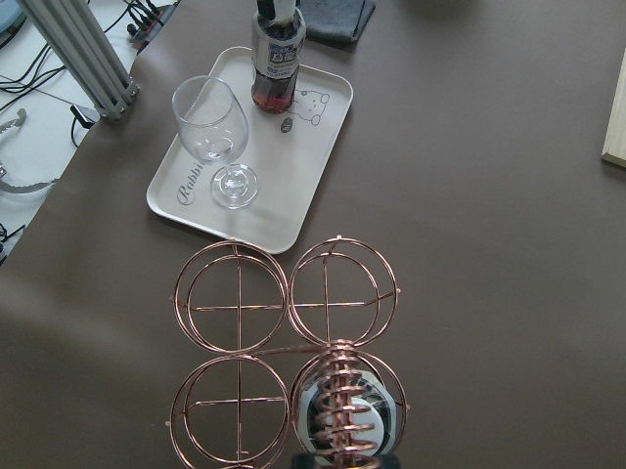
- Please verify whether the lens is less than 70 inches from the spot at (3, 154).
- Yes
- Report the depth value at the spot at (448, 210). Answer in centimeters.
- About 63.6 centimeters
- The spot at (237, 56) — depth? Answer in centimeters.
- About 72.0 centimeters
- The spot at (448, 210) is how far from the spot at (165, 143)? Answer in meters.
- About 0.419 meters
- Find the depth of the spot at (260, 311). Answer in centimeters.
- About 58.8 centimeters
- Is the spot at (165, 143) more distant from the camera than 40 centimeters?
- Yes
